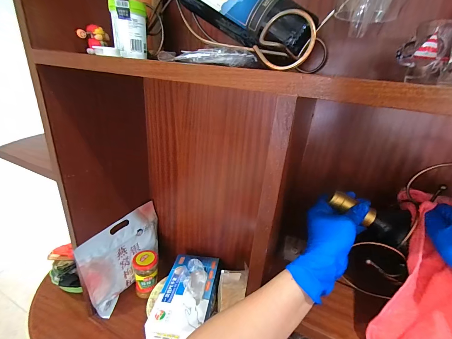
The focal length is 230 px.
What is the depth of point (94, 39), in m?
0.397
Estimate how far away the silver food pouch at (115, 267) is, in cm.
63.6
